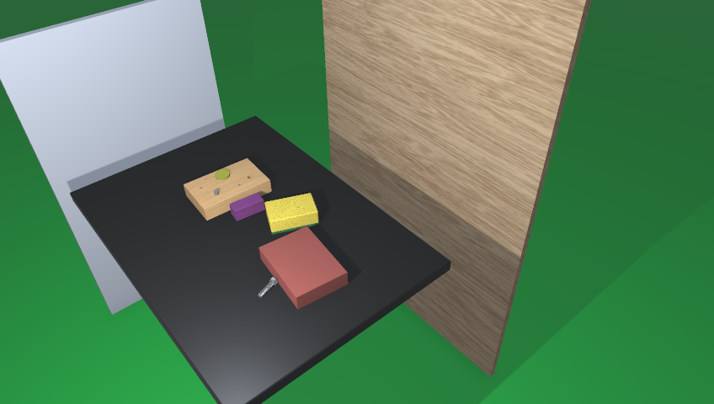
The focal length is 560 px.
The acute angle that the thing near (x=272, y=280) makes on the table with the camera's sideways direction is 58°.
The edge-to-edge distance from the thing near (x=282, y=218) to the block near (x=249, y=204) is 0.018m.
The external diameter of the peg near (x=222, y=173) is 0.035m.
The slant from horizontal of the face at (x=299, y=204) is 0°.
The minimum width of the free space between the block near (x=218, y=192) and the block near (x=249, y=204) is 0.014m.
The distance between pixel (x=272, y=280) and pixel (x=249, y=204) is 0.226m.
